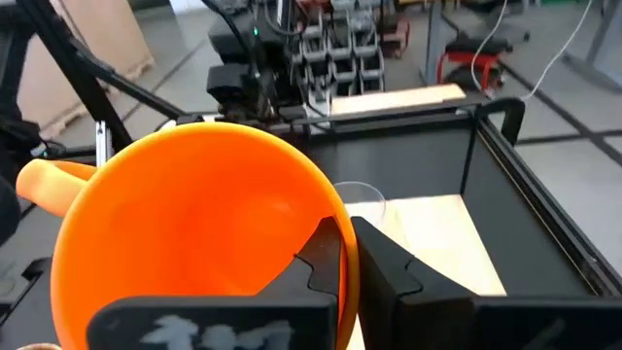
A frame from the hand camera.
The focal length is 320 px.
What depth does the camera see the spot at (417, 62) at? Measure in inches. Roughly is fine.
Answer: About 111 inches from the camera.
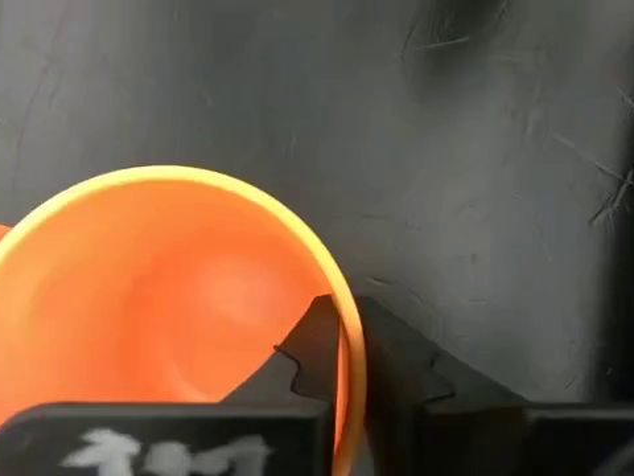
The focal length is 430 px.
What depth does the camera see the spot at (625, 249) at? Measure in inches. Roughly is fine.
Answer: About 6 inches from the camera.
